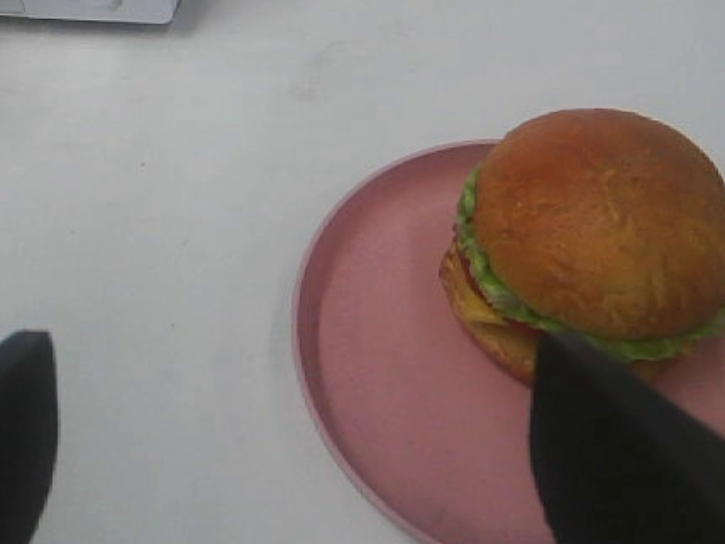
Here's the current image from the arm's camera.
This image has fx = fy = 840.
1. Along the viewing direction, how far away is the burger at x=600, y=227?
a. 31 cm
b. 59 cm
a
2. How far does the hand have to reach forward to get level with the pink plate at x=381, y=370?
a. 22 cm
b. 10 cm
a
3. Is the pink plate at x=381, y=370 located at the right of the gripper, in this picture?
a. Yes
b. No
a
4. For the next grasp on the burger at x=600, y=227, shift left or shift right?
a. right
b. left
a
